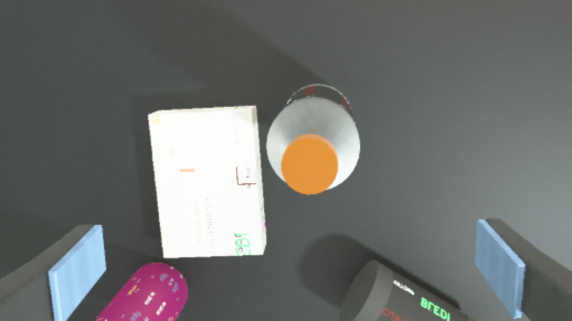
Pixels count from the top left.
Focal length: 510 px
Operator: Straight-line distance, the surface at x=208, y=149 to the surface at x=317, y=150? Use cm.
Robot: 17.2 centimeters.
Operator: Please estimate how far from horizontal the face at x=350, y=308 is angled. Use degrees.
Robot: 90 deg.
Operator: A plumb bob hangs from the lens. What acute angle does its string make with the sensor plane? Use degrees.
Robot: 76 deg.
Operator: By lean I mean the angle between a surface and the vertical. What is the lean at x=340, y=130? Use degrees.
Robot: 25 deg.
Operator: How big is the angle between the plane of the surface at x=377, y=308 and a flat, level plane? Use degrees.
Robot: 17 deg.
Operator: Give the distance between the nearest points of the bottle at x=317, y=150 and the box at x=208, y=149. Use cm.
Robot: 2.3 centimeters.
